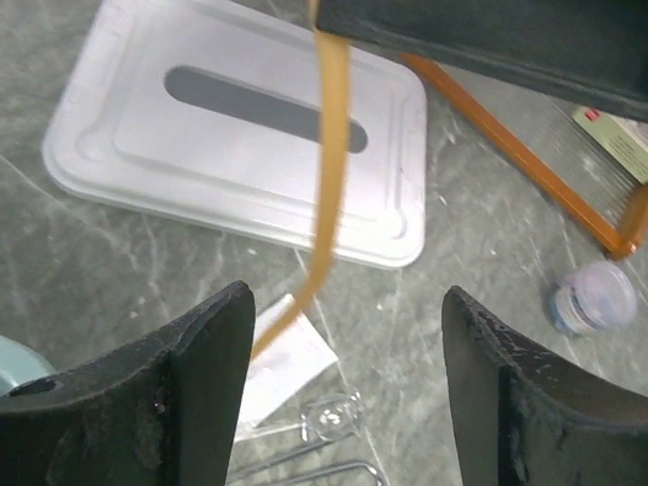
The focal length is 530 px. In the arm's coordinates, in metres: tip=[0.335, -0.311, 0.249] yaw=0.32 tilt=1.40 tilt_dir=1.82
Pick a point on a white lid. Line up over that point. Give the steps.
White lid: pixel (132, 156)
Spot straight below the gripper: (218, 422)
Error right in the image ~ -0.088 m
Error up in the image ~ 0.168 m
Image right, in the arm's axes = (cos(yaw), sin(yaw)) = (cos(0.32), sin(0.32)) = (0.949, 0.315)
Image up, in the arm's axes = (-sin(yaw), cos(yaw)) = (-0.315, 0.949)
Move = error right * image right + error up * image up = -0.088 * (0.949, 0.315) + 0.168 * (-0.315, 0.949) = (-0.136, 0.132) m
Goal = tip + move = (0.335, -0.311) + (-0.136, 0.132) = (0.199, -0.179) m
Length of the move = sqrt((-0.136)**2 + 0.132**2) = 0.190 m
Lined up before the move (within 0.02 m)? 0.190 >= 0.02, so no
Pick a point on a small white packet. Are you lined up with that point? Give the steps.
Small white packet: pixel (280, 366)
Spot straight below the gripper: (218, 422)
Error right in the image ~ 0.036 m
Error up in the image ~ 0.040 m
Image right, in the arm's axes = (cos(yaw), sin(yaw)) = (cos(0.32), sin(0.32)) = (0.949, 0.315)
Image up, in the arm's axes = (-sin(yaw), cos(yaw)) = (-0.315, 0.949)
Move = error right * image right + error up * image up = 0.036 * (0.949, 0.315) + 0.040 * (-0.315, 0.949) = (0.022, 0.049) m
Goal = tip + move = (0.335, -0.311) + (0.022, 0.049) = (0.357, -0.262) m
Length of the move = sqrt(0.022**2 + 0.049**2) = 0.054 m
Lined up (within 0.02 m)? 0.054 >= 0.02, so no
